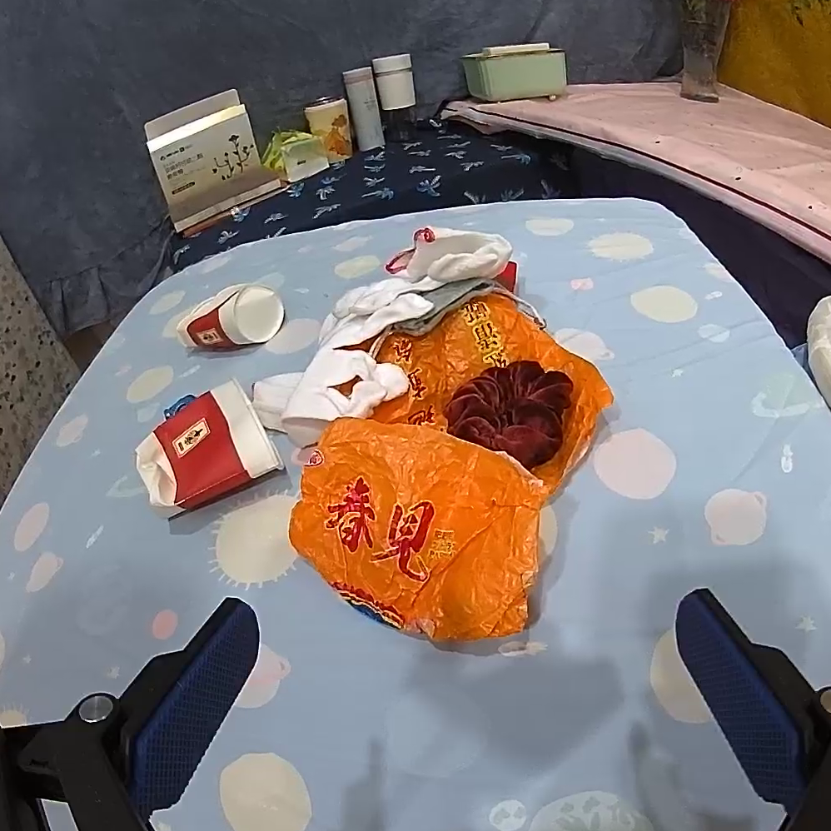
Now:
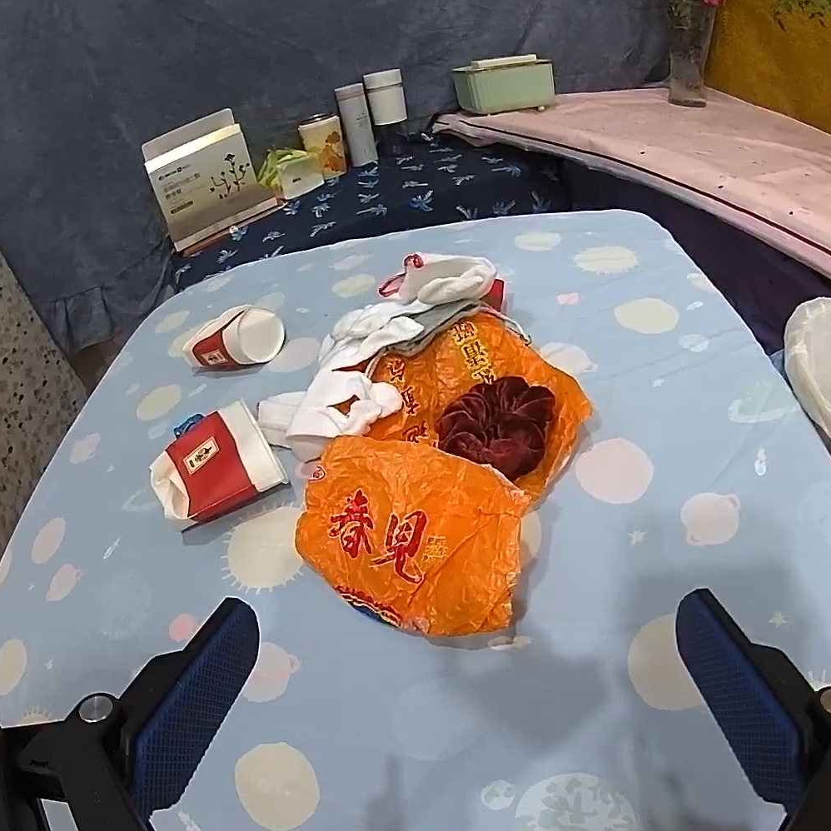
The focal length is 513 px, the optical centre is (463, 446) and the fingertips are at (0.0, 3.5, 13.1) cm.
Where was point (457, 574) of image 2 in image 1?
[466, 572]
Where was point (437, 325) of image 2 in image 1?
[447, 303]
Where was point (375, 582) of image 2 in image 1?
[375, 579]
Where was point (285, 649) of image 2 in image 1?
[275, 650]
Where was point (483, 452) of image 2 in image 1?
[496, 439]
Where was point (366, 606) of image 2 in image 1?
[366, 605]
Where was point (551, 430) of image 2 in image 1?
[569, 418]
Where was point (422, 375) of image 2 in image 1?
[430, 356]
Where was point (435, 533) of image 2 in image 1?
[442, 526]
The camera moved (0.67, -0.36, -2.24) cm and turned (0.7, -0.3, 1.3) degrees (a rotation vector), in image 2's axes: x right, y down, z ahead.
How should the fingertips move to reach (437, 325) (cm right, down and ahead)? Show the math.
In image 1: (447, 303)
Lens distortion: small
Without the rotation = (447, 303) rotated by (-0.7, 0.3, -1.3) degrees = (447, 310)
Parallax in y = 310 - 325 = -15 px
Pixels from centre = 310 - 446 = -136 px
Depth = (focal length * move down - pixels from centre * move ahead) / parallax = (513 * (-0.36) - (-136) * (-2.24)) / (-15) = (-184.68 - 304.64) / (-15) = -489.32 / (-15) = 32.6 cm
Right of the camera ≈ -1.7 cm
Down from the camera ≈ -7.9 cm
From the fingertips = (right, down, depth) - fingertips = (-1.7, -7.9, 32.6) - (0.0, 3.5, 13.1) = (-1.7, -11.4, 19.5) cm
Would closing now pinch that exact spot? no
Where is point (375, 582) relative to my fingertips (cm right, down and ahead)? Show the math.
In image 1: (375, 579)
Lens distortion: small
Without the rotation = (375, 579) rotated by (-0.7, 0.3, -1.3) degrees = (381, 588)
Parallax in x = 381 - 375 = 6 px, too small to triangulate
Estimated depth ≈ 24.9 cm
Right of the camera ≈ -4.4 cm
Down from the camera ≈ 6.9 cm
From the fingertips = (right, down, depth) - fingertips = (-4.4, 6.9, 24.9) - (0.0, 3.5, 13.1) = (-4.4, 3.4, 11.8) cm
Would closing now pinch that exact spot? no
